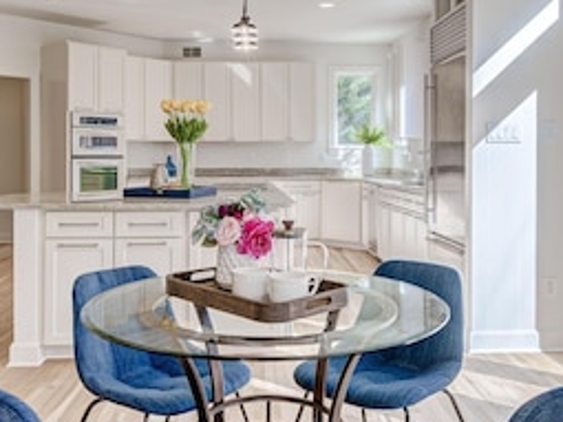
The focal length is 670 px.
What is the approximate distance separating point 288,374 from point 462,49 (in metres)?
2.33

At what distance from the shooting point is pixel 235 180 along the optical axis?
869cm

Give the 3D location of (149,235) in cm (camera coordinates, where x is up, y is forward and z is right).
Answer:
(-14, 407, -81)

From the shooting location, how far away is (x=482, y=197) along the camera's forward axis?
13.5ft

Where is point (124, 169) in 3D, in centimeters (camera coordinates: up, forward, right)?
(47, 740, -174)

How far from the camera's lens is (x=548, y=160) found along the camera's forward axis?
163 inches

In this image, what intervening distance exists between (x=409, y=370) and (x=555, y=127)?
92.5 inches

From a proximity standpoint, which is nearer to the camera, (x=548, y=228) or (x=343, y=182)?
(x=548, y=228)

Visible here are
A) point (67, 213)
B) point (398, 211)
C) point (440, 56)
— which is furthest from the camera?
point (398, 211)

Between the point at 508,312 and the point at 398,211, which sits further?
the point at 398,211

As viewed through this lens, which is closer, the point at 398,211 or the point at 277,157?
the point at 398,211

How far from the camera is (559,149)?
4.14m

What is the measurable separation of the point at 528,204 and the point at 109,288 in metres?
2.72

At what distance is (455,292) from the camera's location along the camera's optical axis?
250cm

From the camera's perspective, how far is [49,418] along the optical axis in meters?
3.10

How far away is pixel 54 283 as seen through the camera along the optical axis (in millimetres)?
3959

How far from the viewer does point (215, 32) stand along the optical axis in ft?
27.0

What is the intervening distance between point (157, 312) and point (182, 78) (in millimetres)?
6815

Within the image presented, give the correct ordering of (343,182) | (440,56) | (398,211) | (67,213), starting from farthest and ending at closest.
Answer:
(343,182) → (398,211) → (440,56) → (67,213)

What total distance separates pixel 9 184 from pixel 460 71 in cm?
634

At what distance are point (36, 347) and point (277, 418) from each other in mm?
1636

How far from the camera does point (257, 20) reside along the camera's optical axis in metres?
7.56

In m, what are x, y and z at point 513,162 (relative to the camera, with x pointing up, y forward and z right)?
(0.30, 4.13, 1.40)
